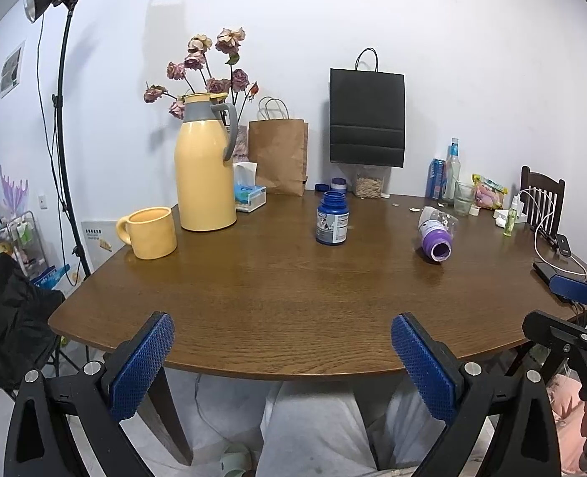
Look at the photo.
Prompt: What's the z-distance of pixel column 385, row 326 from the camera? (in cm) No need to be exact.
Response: Roughly 30 centimetres.

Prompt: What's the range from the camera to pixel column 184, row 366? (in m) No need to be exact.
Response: Roughly 0.24 metres.

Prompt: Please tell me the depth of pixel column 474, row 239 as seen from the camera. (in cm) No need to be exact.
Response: Roughly 57 centimetres.

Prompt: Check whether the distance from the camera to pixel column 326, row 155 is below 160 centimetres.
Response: Yes.

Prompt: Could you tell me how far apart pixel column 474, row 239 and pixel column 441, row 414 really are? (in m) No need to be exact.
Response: Roughly 0.68 metres.

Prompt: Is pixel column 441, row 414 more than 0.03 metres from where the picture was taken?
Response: Yes.

